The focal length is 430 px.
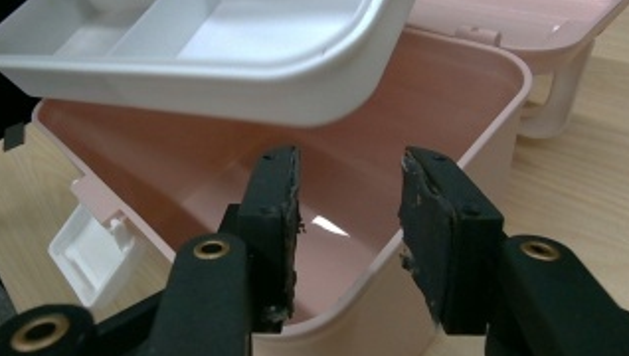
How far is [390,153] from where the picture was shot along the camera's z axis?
0.29 metres

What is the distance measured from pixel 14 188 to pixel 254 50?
0.34 m

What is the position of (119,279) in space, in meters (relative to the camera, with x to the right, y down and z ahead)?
(-0.076, 0.040, 0.171)

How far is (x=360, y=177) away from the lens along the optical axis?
31.6cm

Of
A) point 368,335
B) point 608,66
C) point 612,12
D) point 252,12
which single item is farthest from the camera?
point 608,66

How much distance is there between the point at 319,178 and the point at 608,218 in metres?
0.19

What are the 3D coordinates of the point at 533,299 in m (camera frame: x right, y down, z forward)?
(0.028, 0.016, 0.056)

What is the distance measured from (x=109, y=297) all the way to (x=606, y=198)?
0.28 metres

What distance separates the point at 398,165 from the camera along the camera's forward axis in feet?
0.95

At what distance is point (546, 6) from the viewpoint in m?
0.29

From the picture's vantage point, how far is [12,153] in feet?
1.43

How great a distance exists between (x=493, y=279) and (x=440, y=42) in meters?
0.16

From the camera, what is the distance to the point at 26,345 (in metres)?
0.05

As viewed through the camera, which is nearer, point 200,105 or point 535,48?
point 200,105

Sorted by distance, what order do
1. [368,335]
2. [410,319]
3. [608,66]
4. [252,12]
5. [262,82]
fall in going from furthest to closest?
[608,66] > [252,12] > [410,319] > [368,335] > [262,82]

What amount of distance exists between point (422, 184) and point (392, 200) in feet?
0.70

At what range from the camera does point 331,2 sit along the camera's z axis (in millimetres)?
187

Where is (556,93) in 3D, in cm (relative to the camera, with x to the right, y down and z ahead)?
(15.1, -5.2, 26.3)

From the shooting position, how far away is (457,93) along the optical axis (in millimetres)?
215

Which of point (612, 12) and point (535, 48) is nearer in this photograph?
point (535, 48)

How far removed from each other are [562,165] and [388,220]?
12.8cm

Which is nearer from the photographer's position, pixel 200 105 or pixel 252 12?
pixel 200 105

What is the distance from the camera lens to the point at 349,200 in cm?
30.4
